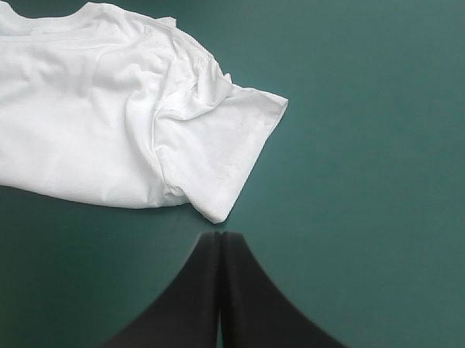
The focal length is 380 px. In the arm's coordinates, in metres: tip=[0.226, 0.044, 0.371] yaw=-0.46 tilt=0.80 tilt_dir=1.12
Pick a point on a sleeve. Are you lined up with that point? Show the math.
Sleeve: at (224, 138)
Where the gripper would land, going straight down: (217, 313)
Offset right in the image: about 0.007 m
Offset up in the image: about 0.196 m
Image right, in the arm's axes = (cos(yaw), sin(yaw)) = (cos(-0.46), sin(-0.46)) = (0.896, -0.444)
Image up, in the arm's axes = (-sin(yaw), cos(yaw)) = (0.444, 0.896)
Move = offset right * image right + offset up * image up = 0.007 * (0.896, -0.444) + 0.196 * (0.444, 0.896) = (0.093, 0.173) m
Target = tip + move = (0.226, 0.044) + (0.093, 0.173) = (0.319, 0.217) m
Length of the move = sqrt(0.093^2 + 0.173^2) = 0.196 m
Lined up (within 0.02 m)? 0.196 >= 0.02, so no
